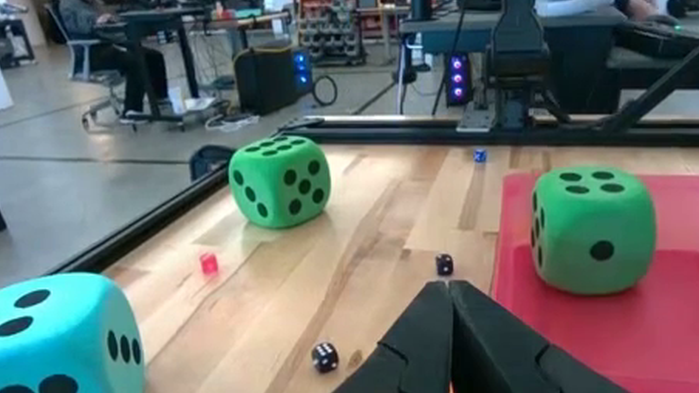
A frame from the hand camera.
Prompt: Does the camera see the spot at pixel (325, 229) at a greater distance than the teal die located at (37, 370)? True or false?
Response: True.

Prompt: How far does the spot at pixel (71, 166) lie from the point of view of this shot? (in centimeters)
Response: ~378.9 cm.

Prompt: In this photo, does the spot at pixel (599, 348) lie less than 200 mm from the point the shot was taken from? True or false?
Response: False.

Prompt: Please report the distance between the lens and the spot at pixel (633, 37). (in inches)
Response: ~39.3 in.

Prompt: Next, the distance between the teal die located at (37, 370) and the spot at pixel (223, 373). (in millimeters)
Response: ~110 mm.

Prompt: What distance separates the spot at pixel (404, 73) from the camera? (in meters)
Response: ~1.227 m.

